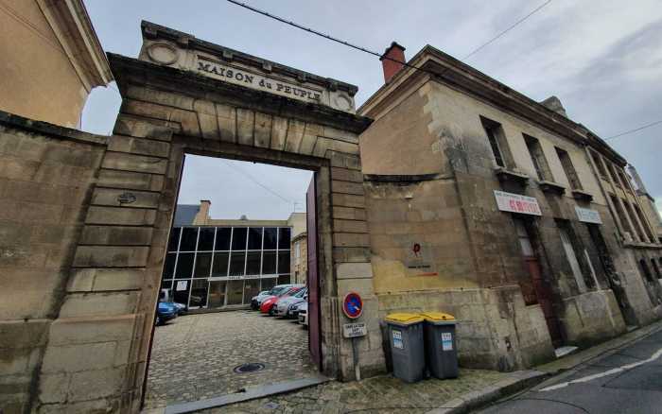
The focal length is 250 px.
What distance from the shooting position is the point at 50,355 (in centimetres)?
309

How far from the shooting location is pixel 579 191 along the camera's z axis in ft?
30.2

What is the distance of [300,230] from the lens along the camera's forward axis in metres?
27.7

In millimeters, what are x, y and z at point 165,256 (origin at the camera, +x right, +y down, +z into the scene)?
(-2726, 820, 4082)

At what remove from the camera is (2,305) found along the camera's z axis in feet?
10.2

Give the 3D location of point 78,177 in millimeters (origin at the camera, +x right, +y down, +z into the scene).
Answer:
(-3921, -463, 3844)

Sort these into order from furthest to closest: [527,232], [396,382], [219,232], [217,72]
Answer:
[219,232] > [527,232] > [217,72] > [396,382]

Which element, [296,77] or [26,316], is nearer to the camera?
[26,316]

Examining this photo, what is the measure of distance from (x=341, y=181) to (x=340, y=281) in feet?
7.14

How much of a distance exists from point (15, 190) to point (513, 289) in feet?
30.0

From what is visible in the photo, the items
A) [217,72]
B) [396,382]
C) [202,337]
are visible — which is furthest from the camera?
[202,337]

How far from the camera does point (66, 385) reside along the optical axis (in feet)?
10.1

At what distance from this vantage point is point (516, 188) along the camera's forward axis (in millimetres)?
7336

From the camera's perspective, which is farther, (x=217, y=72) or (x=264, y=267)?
(x=264, y=267)

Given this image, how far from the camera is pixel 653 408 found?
325 centimetres

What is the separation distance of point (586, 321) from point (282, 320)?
10.7 metres

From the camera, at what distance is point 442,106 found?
6828 mm

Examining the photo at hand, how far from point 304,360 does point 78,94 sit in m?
10.6

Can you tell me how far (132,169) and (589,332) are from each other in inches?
453

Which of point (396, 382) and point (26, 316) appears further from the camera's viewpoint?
point (396, 382)

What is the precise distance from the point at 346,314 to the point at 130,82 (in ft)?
18.9

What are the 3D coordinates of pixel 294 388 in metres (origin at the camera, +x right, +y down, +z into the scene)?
(-0.60, 2.99, 4.06)

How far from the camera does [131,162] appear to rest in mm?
4098
